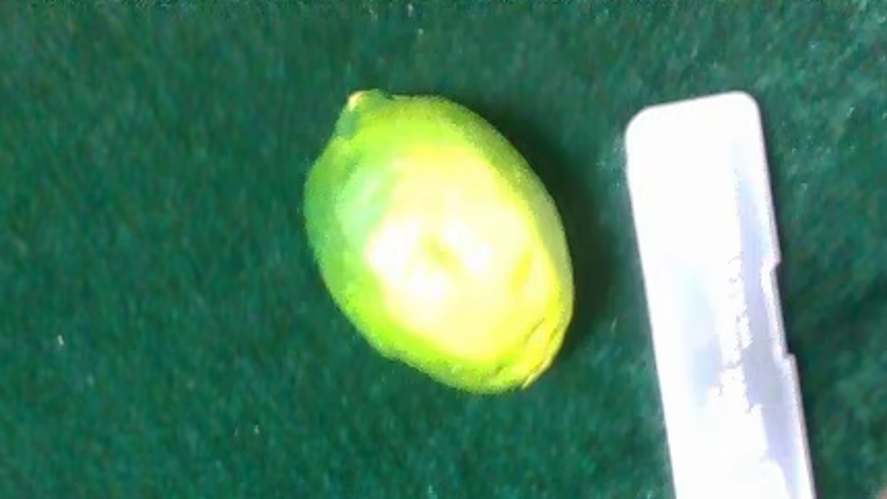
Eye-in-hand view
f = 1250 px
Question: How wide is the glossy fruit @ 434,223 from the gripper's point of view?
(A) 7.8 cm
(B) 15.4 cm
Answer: (A)

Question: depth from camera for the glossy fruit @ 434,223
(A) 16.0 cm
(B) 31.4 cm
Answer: (B)

